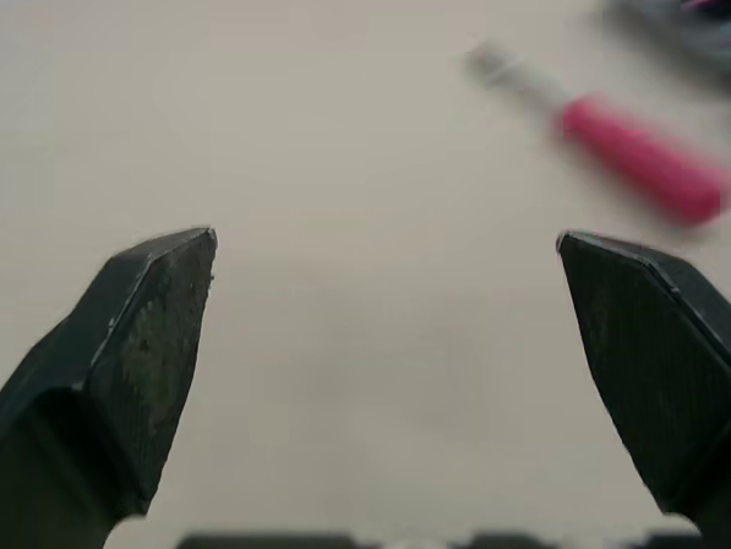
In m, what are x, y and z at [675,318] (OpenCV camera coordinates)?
(0.042, 0.006, 0.064)

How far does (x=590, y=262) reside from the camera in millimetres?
87

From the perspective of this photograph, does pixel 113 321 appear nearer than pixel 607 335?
Yes

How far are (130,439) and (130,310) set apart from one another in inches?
0.65

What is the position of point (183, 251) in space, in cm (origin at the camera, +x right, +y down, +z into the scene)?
(-3.1, -0.4, 8.1)

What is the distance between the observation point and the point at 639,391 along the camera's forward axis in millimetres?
71

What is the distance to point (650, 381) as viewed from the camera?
0.226ft

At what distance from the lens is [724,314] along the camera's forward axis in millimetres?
61

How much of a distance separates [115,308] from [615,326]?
0.246 feet

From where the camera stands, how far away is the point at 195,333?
0.09m

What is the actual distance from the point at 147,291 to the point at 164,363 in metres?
0.01

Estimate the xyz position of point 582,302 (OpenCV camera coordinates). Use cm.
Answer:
(4.1, 0.5, 9.0)

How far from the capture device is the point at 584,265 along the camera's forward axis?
90 mm

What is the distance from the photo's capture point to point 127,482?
0.06 meters

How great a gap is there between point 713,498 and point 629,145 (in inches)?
7.22

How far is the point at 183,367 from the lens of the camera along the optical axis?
0.259ft

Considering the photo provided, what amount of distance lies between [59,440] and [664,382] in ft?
0.26

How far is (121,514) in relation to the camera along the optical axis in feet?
0.22
